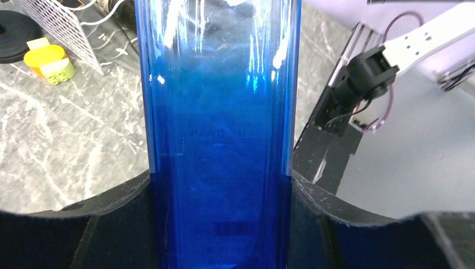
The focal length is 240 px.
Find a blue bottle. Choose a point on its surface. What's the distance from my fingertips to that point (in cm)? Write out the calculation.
Where the fingertips would meet: pixel (226, 164), depth: about 14.9 cm
Blue bottle: pixel (220, 44), depth: about 10.1 cm
Ahead = object depth - fingertip depth = 10.1 - 14.9 = -4.8 cm
Right of the fingertips: about -0.1 cm
Down from the fingertips: about -5.6 cm
Straight-line distance = sqrt(ahead^2 + right^2 + down^2) = sqrt((-4.8)^2 + (-0.1)^2 + (-5.6)^2) = 7.4 cm
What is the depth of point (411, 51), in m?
0.421
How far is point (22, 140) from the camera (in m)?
0.403
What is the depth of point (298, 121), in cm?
53.7
